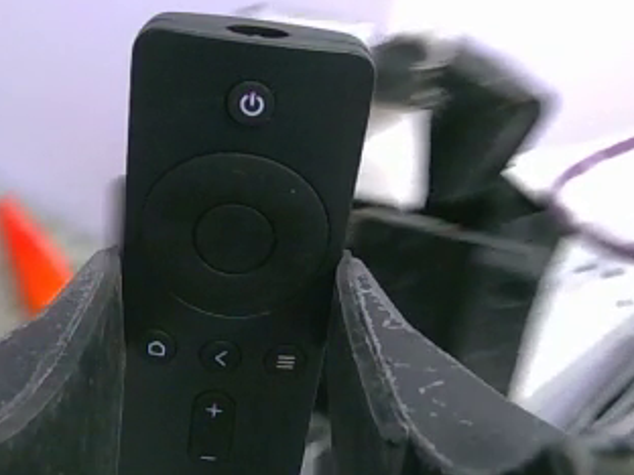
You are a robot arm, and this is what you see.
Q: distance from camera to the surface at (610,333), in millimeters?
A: ~546 millimeters
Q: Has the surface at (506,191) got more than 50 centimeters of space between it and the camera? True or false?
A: false
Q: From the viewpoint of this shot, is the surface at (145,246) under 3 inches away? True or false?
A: false
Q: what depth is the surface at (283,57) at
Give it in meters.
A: ~0.129 meters
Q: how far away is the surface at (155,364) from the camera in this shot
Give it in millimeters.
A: ~152 millimeters
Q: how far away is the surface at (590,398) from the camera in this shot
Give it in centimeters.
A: ~79.8 centimeters
